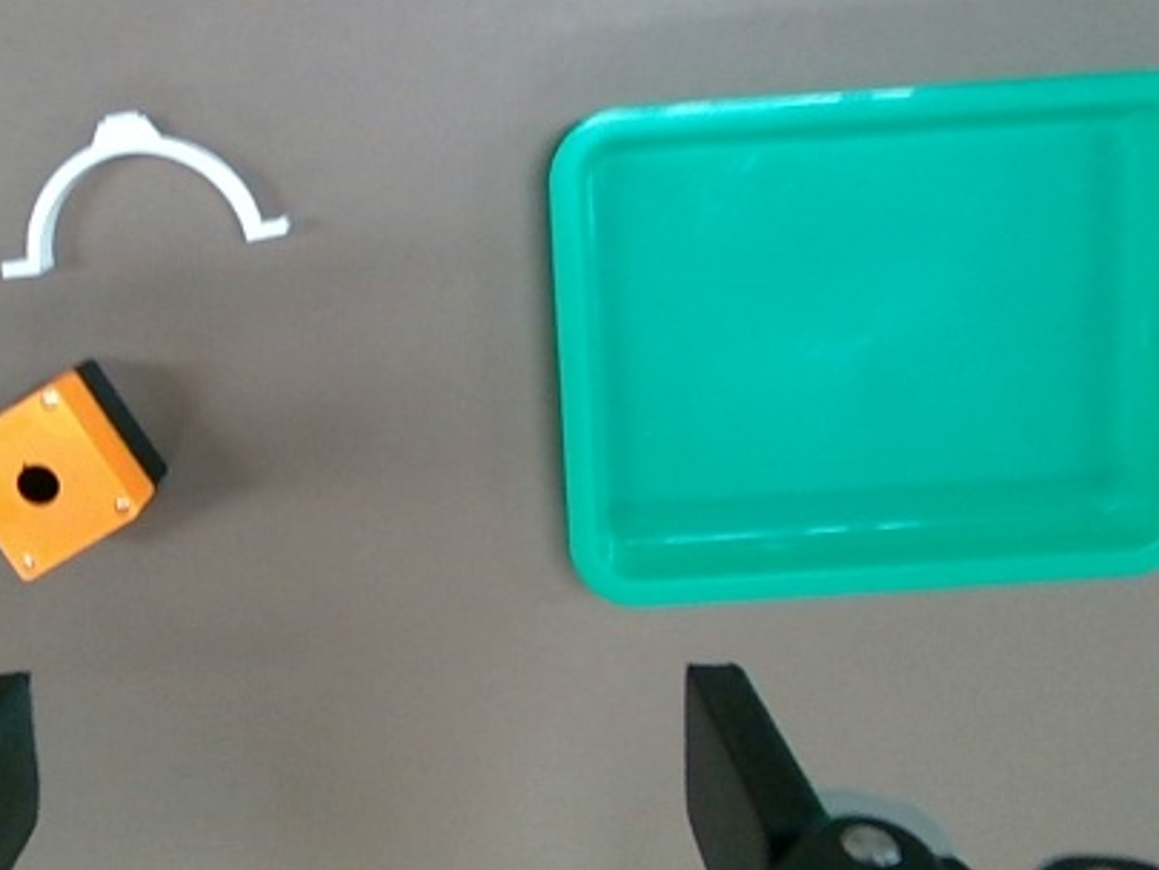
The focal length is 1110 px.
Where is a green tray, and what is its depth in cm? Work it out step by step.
Position in the image: (888, 336)
Edge pixels: (878, 89), (910, 589)
Apparent size = √((910 − 878)² + (589 − 89)²) = 501 px
Physical size ≈ 26.4 cm
Distance from the camera = focal length × physical size / apparent size = 1110 × 26.4 / 501 = 58.5 cm
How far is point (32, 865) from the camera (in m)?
0.657
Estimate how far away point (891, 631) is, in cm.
61.7
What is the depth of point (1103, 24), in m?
0.557
